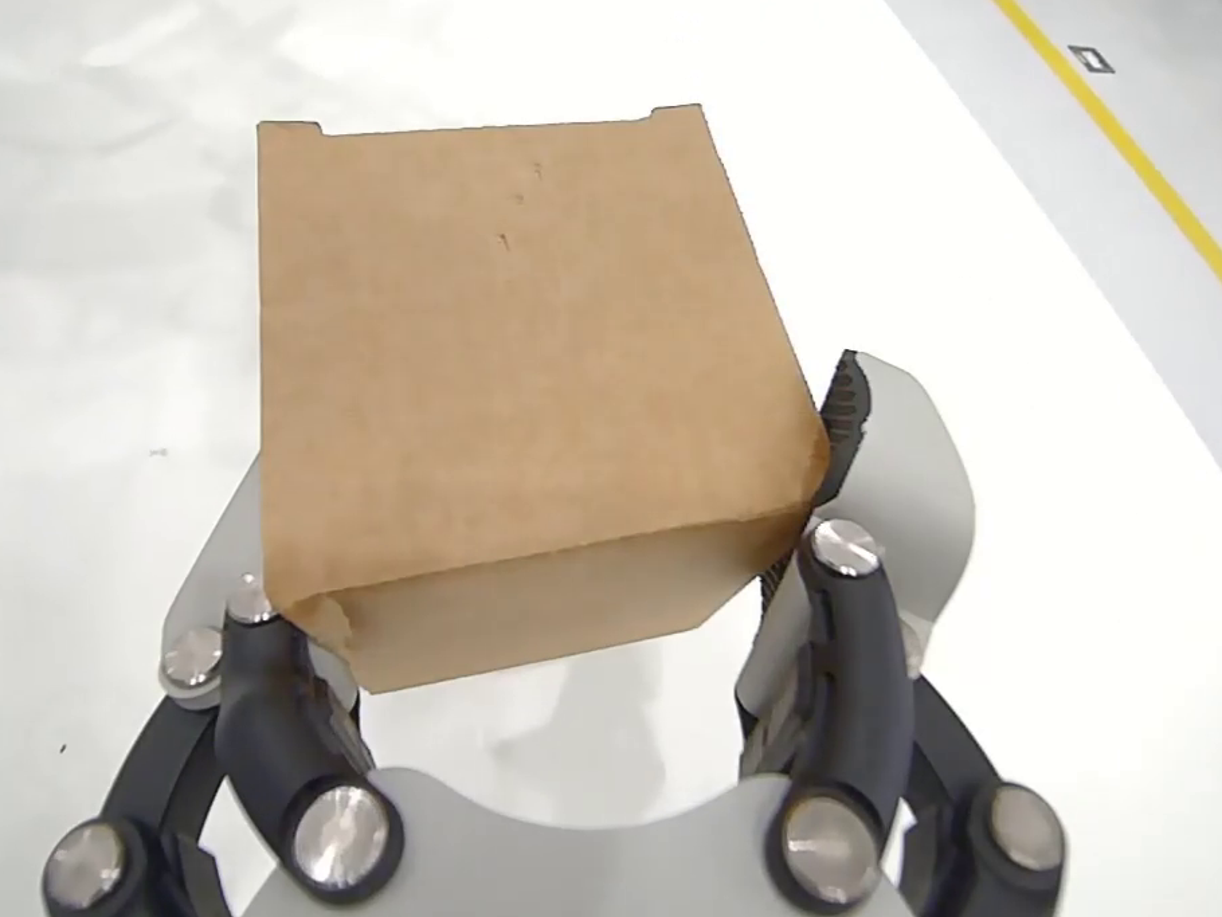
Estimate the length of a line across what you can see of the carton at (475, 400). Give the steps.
Physical size ≈ 7.8 cm
Edges: (261, 409), (807, 388)
Apparent size = √((807 − 261)² + (409 − 388)²) = 546 px
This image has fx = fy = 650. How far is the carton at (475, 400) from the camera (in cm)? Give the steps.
Distance = focal length × physical size / apparent size = 650 × 7.8 / 546 = 9.3 cm
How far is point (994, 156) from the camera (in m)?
0.391
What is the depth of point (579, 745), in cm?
20.7
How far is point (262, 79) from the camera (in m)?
0.320
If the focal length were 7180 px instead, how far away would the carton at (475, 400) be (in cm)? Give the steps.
Distance = focal length × physical size / apparent size = 7180 × 7.8 / 546 = 102.6 cm
